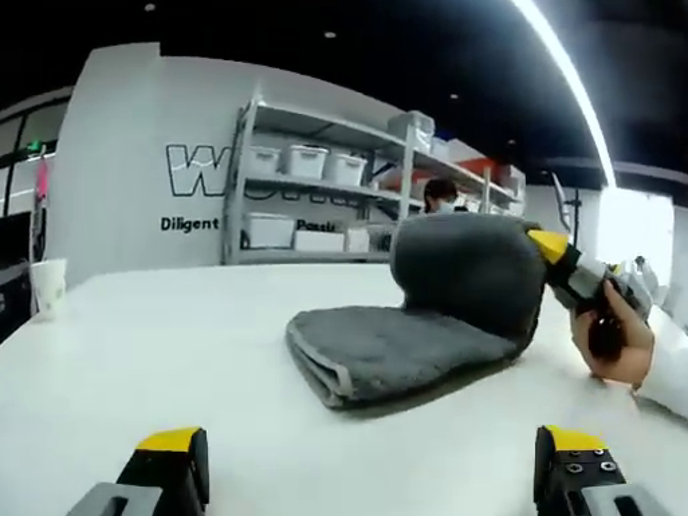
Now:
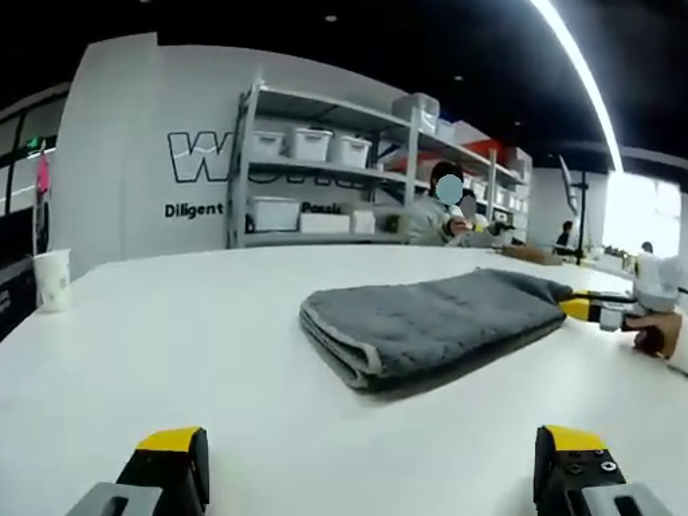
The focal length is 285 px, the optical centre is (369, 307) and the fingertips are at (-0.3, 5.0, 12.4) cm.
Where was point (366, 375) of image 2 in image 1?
[339, 396]
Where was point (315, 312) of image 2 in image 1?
[298, 333]
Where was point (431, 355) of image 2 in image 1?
[404, 378]
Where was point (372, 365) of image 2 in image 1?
[344, 387]
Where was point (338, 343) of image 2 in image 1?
[316, 364]
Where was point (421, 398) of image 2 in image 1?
[401, 417]
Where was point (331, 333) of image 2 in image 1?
[310, 354]
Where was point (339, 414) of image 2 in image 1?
[322, 431]
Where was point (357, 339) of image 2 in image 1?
[332, 361]
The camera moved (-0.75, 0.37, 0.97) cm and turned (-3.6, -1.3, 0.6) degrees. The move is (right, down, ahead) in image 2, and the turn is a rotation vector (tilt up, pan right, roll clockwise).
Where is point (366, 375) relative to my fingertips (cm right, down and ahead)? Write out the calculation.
Match in image 1: (339, 396)
Lens distortion: too large to triangulate
Depth by eye ≈ 17.8 cm
Right of the camera ≈ -0.1 cm
Down from the camera ≈ 4.4 cm
From the fingertips = (right, down, depth) − fingertips = (-0.1, 4.4, 17.8) − (-0.3, 5.0, 12.4) = (0.2, -0.6, 5.4) cm
Between the fingers? no
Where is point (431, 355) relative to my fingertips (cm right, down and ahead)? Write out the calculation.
Match in image 1: (404, 378)
Lens distortion: too large to triangulate
Depth by eye ≈ 18.7 cm
Right of the camera ≈ 4.2 cm
Down from the camera ≈ 3.3 cm
From the fingertips = (right, down, depth) − fingertips = (4.2, 3.3, 18.7) − (-0.3, 5.0, 12.4) = (4.5, -1.7, 6.3) cm
Between the fingers? no
